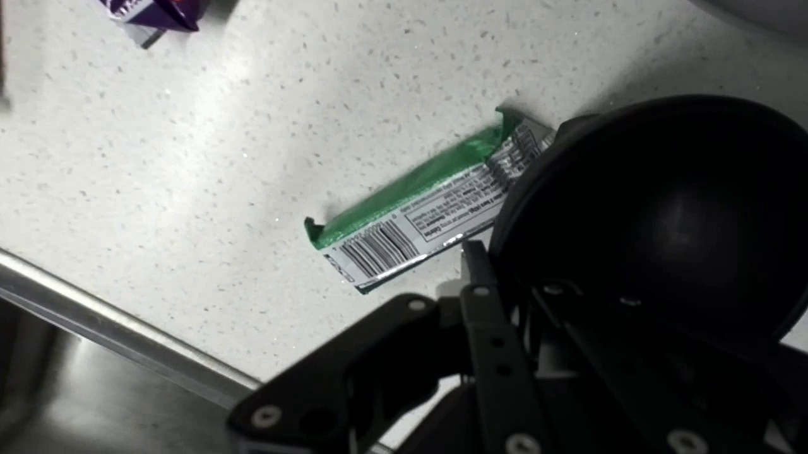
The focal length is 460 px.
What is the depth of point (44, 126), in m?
0.242
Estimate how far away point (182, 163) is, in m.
0.243
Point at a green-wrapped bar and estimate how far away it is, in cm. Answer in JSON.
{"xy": [416, 202], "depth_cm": 21.1}
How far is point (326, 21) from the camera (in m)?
0.200
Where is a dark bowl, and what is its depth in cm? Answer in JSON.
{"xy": [669, 207], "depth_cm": 17.7}
